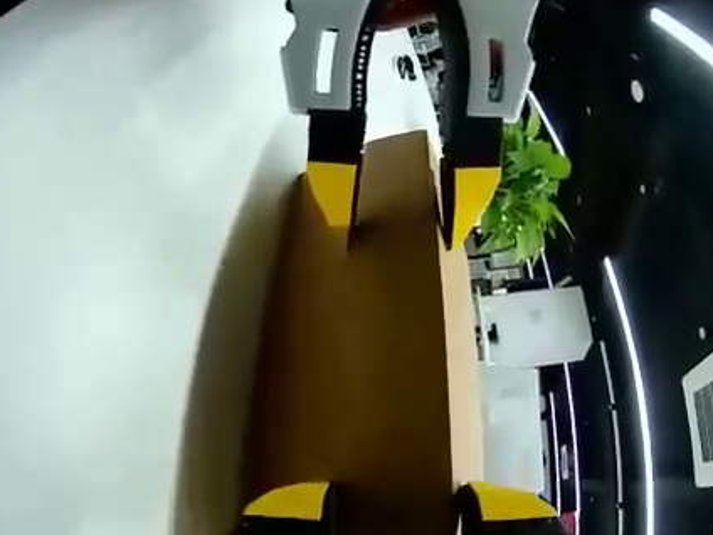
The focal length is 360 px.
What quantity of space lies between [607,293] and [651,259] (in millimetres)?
1296

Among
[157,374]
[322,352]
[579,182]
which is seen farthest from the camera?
[579,182]

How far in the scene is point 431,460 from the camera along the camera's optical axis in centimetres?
10.3

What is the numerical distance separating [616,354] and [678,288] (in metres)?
1.806

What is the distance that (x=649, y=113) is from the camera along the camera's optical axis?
2325 millimetres

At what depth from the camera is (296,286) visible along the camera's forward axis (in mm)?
179

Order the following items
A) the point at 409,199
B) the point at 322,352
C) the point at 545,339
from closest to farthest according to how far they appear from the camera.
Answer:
the point at 322,352
the point at 409,199
the point at 545,339

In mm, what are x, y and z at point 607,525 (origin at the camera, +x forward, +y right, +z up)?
(3128, 3670, -3617)

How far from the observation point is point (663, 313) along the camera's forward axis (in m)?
2.578

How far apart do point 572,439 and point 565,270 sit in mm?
2704

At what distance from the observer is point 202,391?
0.134m

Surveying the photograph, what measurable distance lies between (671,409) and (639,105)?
3.125 meters

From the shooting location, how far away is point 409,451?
0.351 feet

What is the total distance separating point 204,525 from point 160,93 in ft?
0.634

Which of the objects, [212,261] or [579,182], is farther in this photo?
[579,182]

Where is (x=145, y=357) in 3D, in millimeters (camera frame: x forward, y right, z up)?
(112, -79, -30)

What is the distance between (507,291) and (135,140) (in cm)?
567.3

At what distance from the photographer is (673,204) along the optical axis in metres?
2.272

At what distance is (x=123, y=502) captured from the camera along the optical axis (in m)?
0.081

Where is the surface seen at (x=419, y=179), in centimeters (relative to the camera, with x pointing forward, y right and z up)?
(19.1, 3.4, 5.0)

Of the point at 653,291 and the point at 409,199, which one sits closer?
the point at 409,199

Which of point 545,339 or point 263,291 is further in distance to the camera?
point 545,339

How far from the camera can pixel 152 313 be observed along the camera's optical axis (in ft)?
0.394
